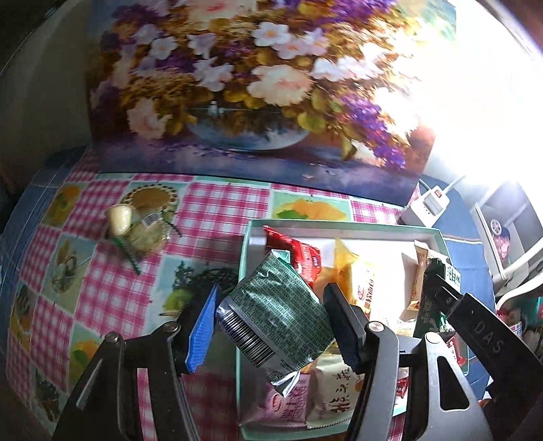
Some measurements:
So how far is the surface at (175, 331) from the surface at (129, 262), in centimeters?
roughly 21.4 centimeters

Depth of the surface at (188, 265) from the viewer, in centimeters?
roughly 22.9 centimeters

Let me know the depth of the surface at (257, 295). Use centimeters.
roughly 9.6 centimeters

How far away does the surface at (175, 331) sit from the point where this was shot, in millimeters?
roughly 67 millimeters

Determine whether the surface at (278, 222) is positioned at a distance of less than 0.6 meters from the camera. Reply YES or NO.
YES

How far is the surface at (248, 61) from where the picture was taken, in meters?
roughly 0.189 meters

